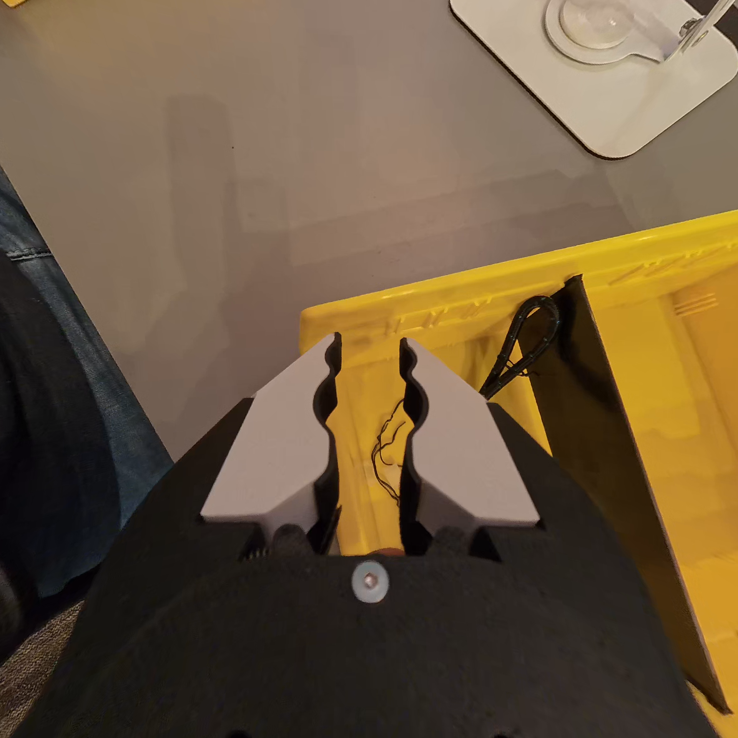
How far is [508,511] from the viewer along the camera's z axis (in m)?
0.06

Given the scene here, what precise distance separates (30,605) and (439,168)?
1.296ft

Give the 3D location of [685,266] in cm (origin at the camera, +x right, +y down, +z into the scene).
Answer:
(19.2, -6.2, 18.8)

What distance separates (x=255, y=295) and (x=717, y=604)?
364 mm

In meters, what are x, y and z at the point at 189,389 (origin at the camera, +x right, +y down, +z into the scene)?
(-0.136, 0.016, 0.234)

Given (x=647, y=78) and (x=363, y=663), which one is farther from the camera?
(x=647, y=78)

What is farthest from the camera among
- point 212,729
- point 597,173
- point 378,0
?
point 378,0

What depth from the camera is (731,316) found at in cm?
20.7

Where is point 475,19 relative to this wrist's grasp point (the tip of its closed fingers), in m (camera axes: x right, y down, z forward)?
(0.095, -0.299, 0.126)

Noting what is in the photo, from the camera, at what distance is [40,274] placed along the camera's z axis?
279 mm

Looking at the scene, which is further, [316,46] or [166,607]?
[316,46]

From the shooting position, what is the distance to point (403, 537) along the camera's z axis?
21.3 centimetres

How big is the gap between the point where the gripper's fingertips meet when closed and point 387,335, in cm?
3.0

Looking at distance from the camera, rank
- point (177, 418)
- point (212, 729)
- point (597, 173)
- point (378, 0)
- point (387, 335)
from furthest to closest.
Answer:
point (378, 0)
point (597, 173)
point (177, 418)
point (387, 335)
point (212, 729)

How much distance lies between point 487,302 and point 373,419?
11.2cm

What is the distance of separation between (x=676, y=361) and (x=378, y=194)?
264mm

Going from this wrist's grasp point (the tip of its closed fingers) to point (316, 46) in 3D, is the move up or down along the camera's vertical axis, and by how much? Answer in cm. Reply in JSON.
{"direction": "up", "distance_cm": 27.5}

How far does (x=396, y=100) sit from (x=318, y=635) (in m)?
0.36

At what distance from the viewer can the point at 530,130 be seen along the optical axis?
0.871 feet

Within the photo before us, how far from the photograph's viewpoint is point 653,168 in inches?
10.22

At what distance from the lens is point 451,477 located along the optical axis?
7.1cm

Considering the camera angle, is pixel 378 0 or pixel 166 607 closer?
pixel 166 607

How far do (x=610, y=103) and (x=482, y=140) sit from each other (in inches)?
4.47

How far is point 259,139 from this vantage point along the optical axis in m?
0.27

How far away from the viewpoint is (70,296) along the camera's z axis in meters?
0.28

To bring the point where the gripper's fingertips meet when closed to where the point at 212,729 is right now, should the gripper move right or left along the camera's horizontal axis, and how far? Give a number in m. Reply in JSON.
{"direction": "left", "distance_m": 0.019}

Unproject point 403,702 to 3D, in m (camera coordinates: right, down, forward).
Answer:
(0.004, 0.041, 0.038)
